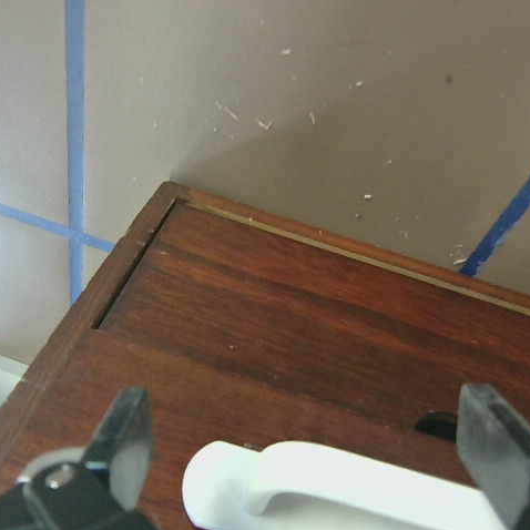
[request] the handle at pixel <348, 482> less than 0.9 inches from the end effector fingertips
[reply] no
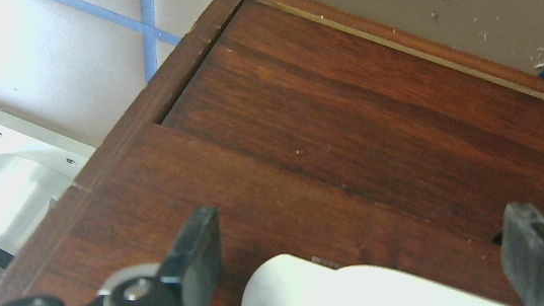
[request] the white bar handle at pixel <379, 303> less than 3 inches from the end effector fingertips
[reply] yes
